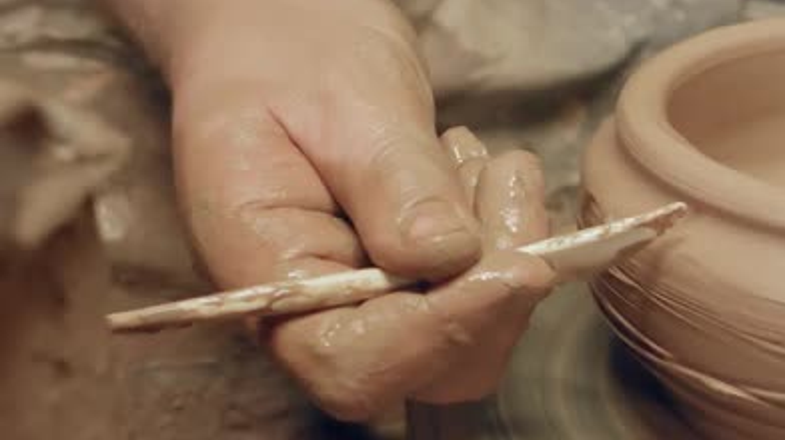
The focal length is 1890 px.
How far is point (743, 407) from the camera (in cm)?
53.4
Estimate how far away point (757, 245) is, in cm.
51.7
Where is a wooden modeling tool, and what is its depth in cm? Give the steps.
Pixel: (383, 283)
Edge pixels: (111, 327), (687, 211)
Size in the image = √((687 - 111)² + (327 - 211)²) = 588 px
Real size ≈ 15.5 cm
Distance = focal length × real size / size in the image = 1890 × 15.5 / 588 = 49.8 cm
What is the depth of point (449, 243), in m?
0.487
